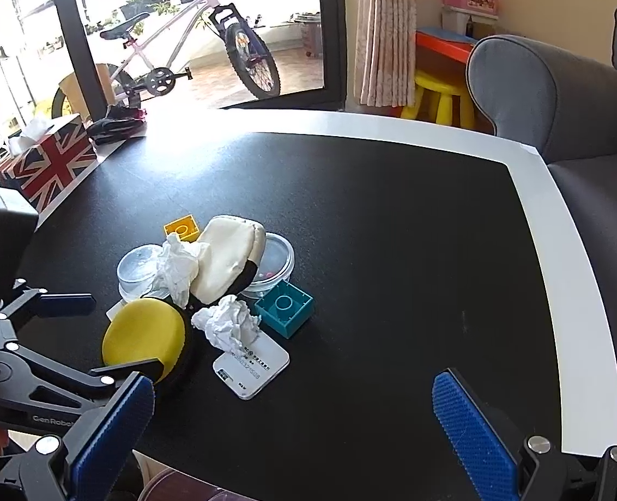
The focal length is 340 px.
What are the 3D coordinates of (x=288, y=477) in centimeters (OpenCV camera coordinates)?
(-1.1, 14.0, 17.3)

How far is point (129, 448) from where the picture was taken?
0.078m

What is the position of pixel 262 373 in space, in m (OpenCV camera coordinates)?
(-0.031, 0.084, 0.218)

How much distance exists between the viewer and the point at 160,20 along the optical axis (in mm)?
1227

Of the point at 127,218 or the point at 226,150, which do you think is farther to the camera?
the point at 226,150

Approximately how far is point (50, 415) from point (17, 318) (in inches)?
3.62

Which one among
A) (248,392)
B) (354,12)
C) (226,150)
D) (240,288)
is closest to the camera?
(248,392)

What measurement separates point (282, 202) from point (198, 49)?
1.535m

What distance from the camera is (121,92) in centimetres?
133.5

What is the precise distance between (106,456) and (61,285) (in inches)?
12.49

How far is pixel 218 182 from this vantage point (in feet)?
1.311

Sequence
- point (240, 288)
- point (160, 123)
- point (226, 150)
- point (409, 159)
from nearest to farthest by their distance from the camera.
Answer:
point (240, 288), point (409, 159), point (226, 150), point (160, 123)

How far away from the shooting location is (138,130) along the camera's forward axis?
560 mm

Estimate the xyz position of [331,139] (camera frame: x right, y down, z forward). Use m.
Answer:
(0.034, -0.159, 0.460)

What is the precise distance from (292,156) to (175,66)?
1419mm

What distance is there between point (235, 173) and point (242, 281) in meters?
0.217

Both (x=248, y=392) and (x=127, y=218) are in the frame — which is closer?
(x=248, y=392)

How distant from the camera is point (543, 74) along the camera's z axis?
0.388 m

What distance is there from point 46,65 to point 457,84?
3.023 meters

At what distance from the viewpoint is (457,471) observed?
16.6 cm

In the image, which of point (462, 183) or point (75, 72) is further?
point (75, 72)

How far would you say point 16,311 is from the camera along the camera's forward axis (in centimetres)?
15.6

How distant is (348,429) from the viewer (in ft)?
0.638
